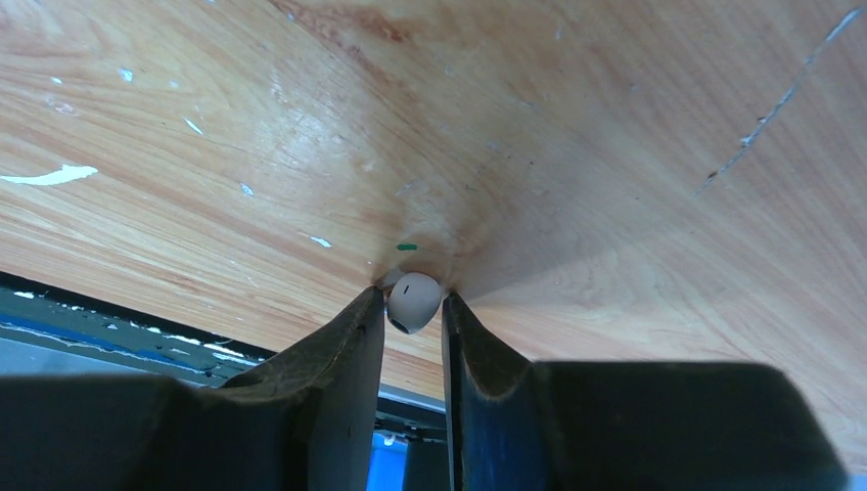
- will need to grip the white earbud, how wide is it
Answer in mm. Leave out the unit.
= 16
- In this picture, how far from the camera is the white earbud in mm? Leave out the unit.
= 139
